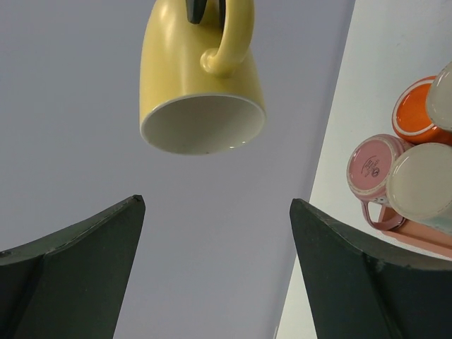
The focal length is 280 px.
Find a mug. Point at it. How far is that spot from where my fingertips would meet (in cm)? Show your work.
Where the fingertips would meet: pixel (215, 204), depth ≈ 14.9 cm
Mug: pixel (199, 78), depth ≈ 14.2 cm
Ahead = object depth − fingertip depth = 14.2 − 14.9 = -0.7 cm
Right of the fingertips ≈ -0.8 cm
Down from the fingertips ≈ -6.5 cm
Straight-line distance = √(ahead² + right² + down²) = √((-0.7)² + (-0.8)² + (-6.5)²) = 6.6 cm
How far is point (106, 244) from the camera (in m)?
0.11
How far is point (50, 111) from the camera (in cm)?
50.7
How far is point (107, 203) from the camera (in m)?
0.55
